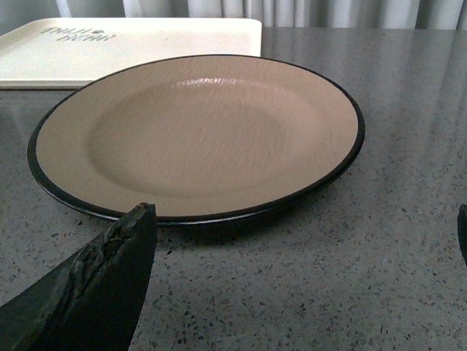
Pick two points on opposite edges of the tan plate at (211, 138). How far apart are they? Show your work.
True size ≈ 21.1 cm
Edge pixels: (28, 156), (363, 123)
Size in pixels = √((363 − 28)² + (156 − 123)²) = 337 px
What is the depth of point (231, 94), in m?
0.339
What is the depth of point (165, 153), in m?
0.277
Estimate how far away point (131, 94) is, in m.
0.315
